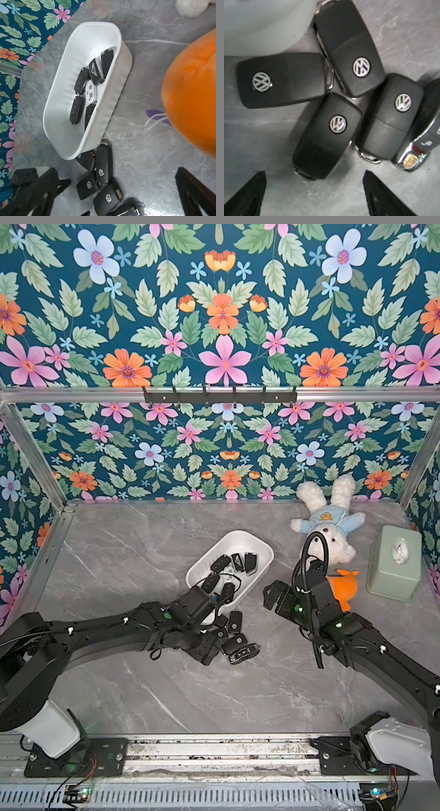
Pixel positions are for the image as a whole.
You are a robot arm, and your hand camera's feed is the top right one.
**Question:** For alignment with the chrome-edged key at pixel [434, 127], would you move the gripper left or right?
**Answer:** right

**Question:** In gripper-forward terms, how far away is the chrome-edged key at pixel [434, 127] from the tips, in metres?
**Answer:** 0.012 m

